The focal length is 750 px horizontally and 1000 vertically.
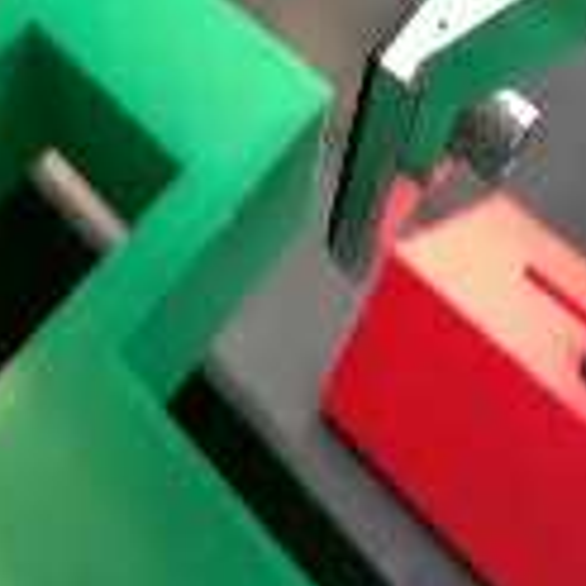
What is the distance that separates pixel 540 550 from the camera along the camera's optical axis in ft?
0.814

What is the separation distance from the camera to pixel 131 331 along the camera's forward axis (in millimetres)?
114

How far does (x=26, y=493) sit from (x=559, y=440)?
18.4cm

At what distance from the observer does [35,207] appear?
0.156 m

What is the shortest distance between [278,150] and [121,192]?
0.111 ft

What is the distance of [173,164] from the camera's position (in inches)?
5.09

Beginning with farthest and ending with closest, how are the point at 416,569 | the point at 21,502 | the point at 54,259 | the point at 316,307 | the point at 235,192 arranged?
the point at 316,307
the point at 416,569
the point at 54,259
the point at 235,192
the point at 21,502

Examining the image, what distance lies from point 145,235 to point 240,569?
0.044m

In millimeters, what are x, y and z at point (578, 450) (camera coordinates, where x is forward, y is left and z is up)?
(241, -83, -34)

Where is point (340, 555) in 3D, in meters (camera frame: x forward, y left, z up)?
(0.136, -0.008, -0.034)

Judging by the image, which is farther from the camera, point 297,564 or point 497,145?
point 297,564

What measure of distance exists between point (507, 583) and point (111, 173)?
0.171 metres

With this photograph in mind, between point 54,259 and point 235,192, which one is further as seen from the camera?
point 54,259

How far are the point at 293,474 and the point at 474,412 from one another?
128 millimetres

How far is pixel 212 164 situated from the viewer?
128mm

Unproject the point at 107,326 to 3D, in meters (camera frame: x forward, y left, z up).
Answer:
(0.113, 0.029, -0.004)

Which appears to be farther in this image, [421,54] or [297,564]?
[297,564]

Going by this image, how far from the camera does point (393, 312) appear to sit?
0.258 meters

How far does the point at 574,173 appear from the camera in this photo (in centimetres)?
52.5

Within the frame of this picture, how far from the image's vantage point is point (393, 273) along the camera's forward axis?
256 millimetres

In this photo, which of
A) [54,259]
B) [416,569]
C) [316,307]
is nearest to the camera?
[54,259]

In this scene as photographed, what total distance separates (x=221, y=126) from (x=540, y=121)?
44.1 centimetres

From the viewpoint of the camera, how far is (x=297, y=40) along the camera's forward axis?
1.905 feet
